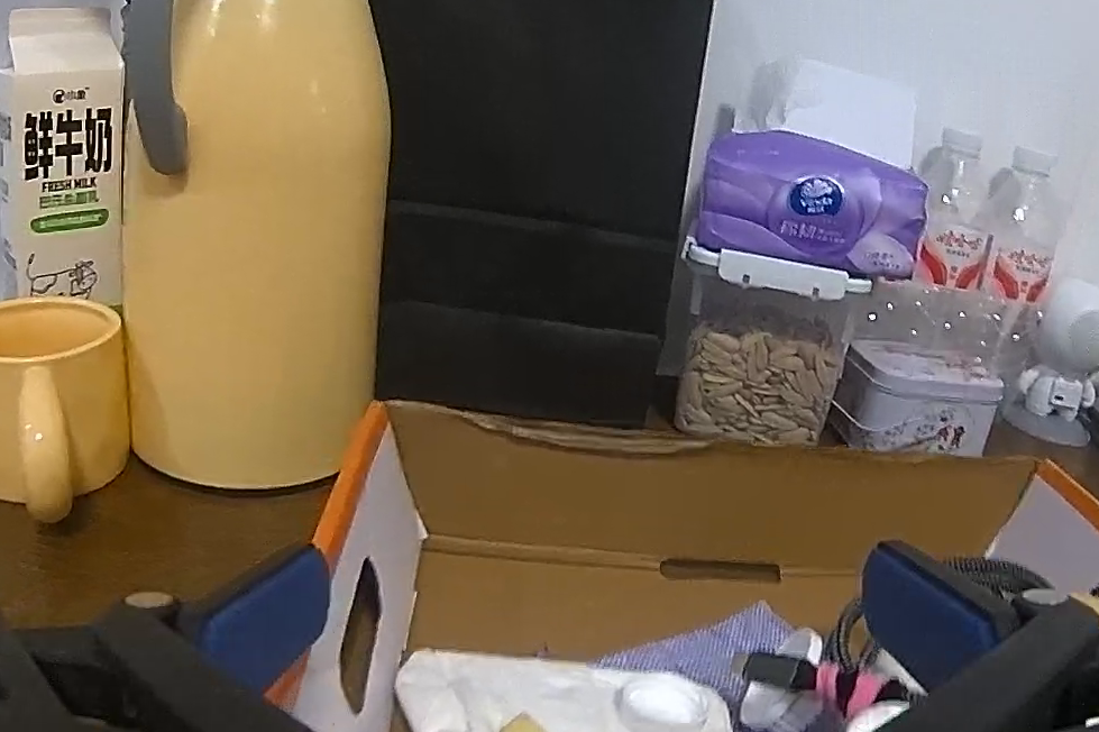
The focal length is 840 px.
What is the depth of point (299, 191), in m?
0.360
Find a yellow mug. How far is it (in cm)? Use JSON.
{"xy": [39, 364], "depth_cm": 31.6}
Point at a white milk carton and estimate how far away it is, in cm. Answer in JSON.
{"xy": [64, 80], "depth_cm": 39.8}
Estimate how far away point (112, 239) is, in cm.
45.4
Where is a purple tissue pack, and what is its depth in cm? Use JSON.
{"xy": [787, 197], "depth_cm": 48.2}
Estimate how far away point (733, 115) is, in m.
0.596
